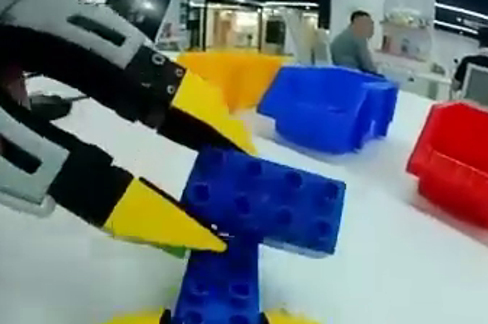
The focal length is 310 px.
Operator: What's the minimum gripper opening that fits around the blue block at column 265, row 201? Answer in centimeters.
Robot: approximately 3.0 centimeters
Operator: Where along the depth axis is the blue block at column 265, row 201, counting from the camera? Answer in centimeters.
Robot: approximately 11.3 centimeters
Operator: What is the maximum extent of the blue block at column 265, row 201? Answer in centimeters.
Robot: approximately 6.0 centimeters
